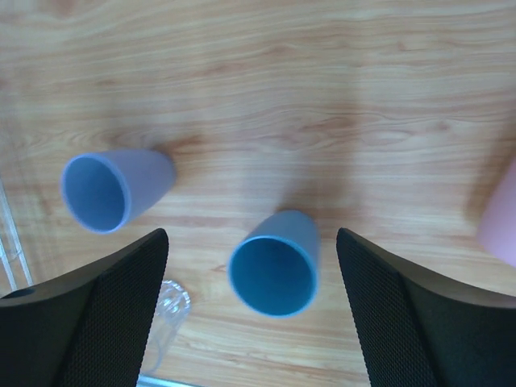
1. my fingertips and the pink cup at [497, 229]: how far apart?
22.5 centimetres.
